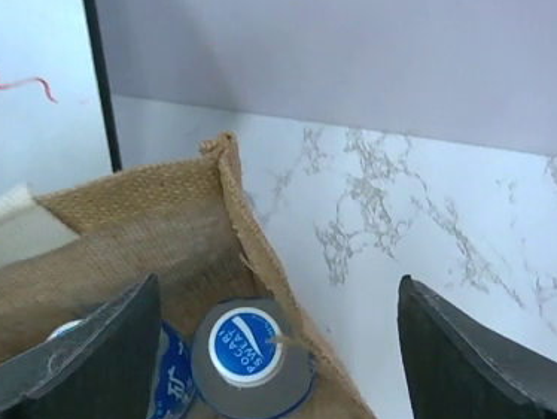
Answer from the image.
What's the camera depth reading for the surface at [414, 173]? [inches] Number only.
18.9

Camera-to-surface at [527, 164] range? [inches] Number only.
19.0

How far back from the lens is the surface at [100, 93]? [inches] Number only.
13.2

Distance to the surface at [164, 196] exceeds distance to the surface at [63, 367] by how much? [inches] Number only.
4.7

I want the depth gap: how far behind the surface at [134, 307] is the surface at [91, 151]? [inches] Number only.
9.0

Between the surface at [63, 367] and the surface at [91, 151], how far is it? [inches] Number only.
11.1

